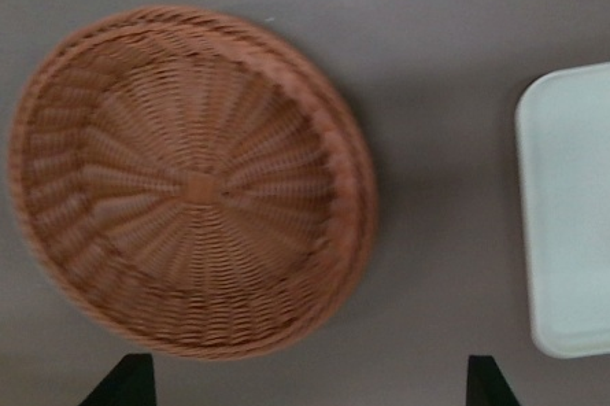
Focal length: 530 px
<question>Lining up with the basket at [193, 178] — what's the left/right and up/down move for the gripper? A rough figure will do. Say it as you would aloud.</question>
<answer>Twelve centimetres to the left, then one centimetre up.</answer>
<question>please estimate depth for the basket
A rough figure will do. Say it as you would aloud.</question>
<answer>Forty-five centimetres.</answer>
